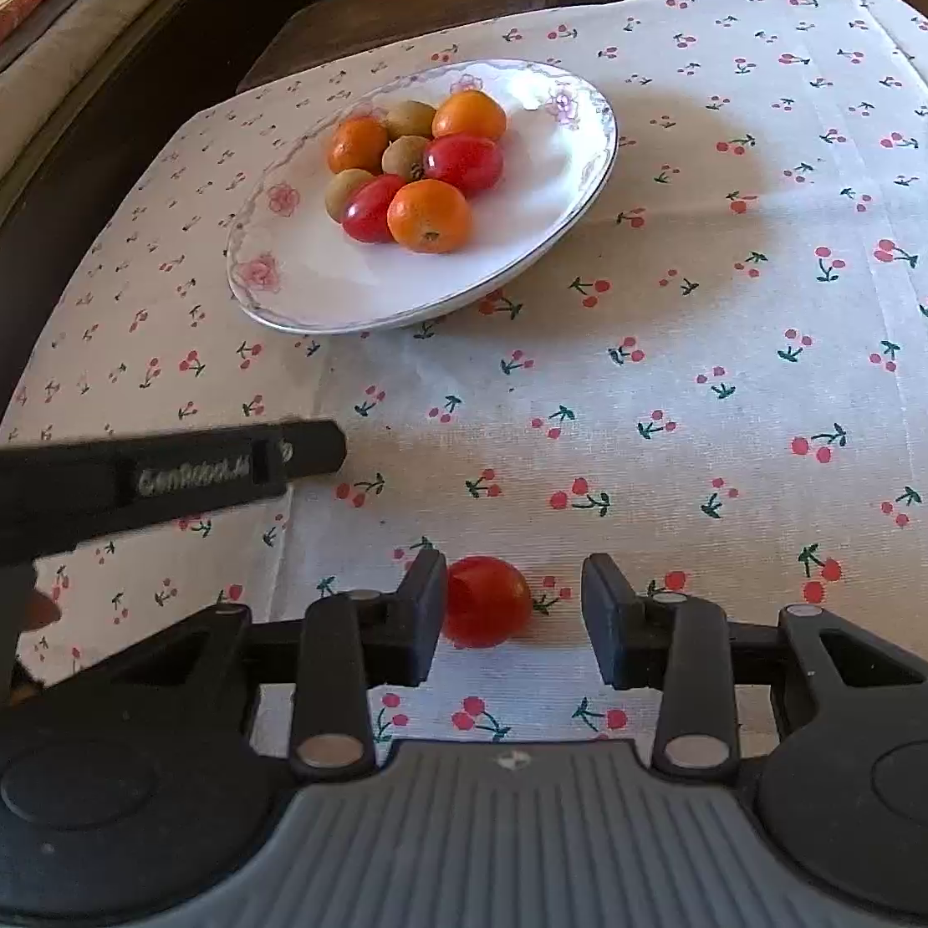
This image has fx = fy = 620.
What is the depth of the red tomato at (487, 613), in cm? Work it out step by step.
Actual size: about 2.2 cm
Edges: (484, 646), (493, 558)
Size in the image = sqrt((493 - 484)^2 + (646 - 558)^2) = 88 px
Distance = focal length * actual size / size in the image = 620 * 2.2 / 88 = 15.5 cm
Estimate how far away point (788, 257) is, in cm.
21.9
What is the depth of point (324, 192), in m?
0.300
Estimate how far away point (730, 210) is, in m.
0.236
